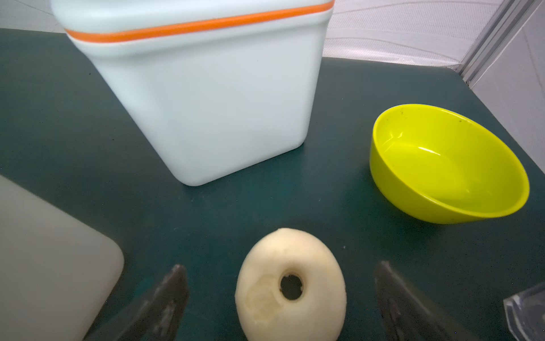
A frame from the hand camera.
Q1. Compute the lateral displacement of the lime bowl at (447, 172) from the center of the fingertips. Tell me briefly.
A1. About 172 mm to the right.

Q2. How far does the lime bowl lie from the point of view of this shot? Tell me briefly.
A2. It's about 195 mm away.

